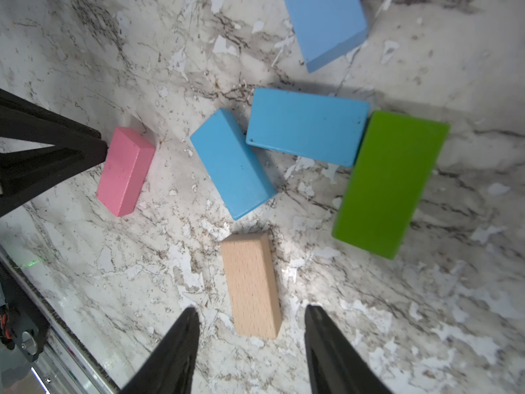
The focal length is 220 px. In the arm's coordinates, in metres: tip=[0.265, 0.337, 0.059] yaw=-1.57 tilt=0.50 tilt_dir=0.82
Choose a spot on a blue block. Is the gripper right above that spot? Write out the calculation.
Blue block: at (312, 126)
Going straight down, the gripper lands at: (276, 271)
Error right in the picture ≈ 0.019 m
Error up in the picture ≈ 0.081 m
Picture right, in the arm's axes = (cos(yaw), sin(yaw)) = (cos(-1.57), sin(-1.57)) = (0.001, -1.000)
Picture up, in the arm's axes = (-sin(yaw), cos(yaw)) = (1.000, 0.001)
Move = error right × picture right + error up × picture up = 0.019 × (0.001, -1.000) + 0.081 × (1.000, 0.001) = (0.081, -0.019) m
Target = tip + move = (0.265, 0.337) + (0.081, -0.019) = (0.346, 0.318) m
Length of the move = √(0.081² + (-0.019)²) = 0.083 m
Lined up (within 0.02 m)? 0.083 ≥ 0.02, so no
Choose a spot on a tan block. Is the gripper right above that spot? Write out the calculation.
Tan block: at (246, 253)
Going straight down, the gripper lands at: (276, 271)
Error right in the picture ≈ -0.017 m
Error up in the picture ≈ 0.012 m
Picture right, in the arm's axes = (cos(yaw), sin(yaw)) = (cos(-1.57), sin(-1.57)) = (0.001, -1.000)
Picture up, in the arm's axes = (-sin(yaw), cos(yaw)) = (1.000, 0.001)
Move = error right × picture right + error up × picture up = -0.017 × (0.001, -1.000) + 0.012 × (1.000, 0.001) = (0.012, 0.017) m
Target = tip + move = (0.265, 0.337) + (0.012, 0.017) = (0.277, 0.354) m
Length of the move = √(0.012² + 0.017²) = 0.021 m
Lined up (within 0.02 m)? 0.021 ≥ 0.02, so no
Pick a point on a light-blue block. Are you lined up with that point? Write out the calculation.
Light-blue block: at (240, 178)
Going straight down, the gripper lands at: (276, 271)
Error right in the picture ≈ -0.021 m
Error up in the picture ≈ 0.055 m
Picture right, in the arm's axes = (cos(yaw), sin(yaw)) = (cos(-1.57), sin(-1.57)) = (0.001, -1.000)
Picture up, in the arm's axes = (-sin(yaw), cos(yaw)) = (1.000, 0.001)
Move = error right × picture right + error up × picture up = -0.021 × (0.001, -1.000) + 0.055 × (1.000, 0.001) = (0.055, 0.021) m
Target = tip + move = (0.265, 0.337) + (0.055, 0.021) = (0.320, 0.358) m
Length of the move = √(0.055² + 0.021²) = 0.059 m
Lined up (within 0.02 m)? 0.059 ≥ 0.02, so no
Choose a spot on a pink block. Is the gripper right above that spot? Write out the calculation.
Pink block: at (130, 151)
Going straight down, the gripper lands at: (276, 271)
Error right in the picture ≈ -0.107 m
Error up in the picture ≈ 0.071 m
Picture right, in the arm's axes = (cos(yaw), sin(yaw)) = (cos(-1.57), sin(-1.57)) = (0.001, -1.000)
Picture up, in the arm's axes = (-sin(yaw), cos(yaw)) = (1.000, 0.001)
Move = error right × picture right + error up × picture up = -0.107 × (0.001, -1.000) + 0.071 × (1.000, 0.001) = (0.071, 0.107) m
Target = tip + move = (0.265, 0.337) + (0.071, 0.107) = (0.336, 0.444) m
Length of the move = √(0.071² + 0.107²) = 0.128 m
Lined up (within 0.02 m)? 0.128 ≥ 0.02, so no
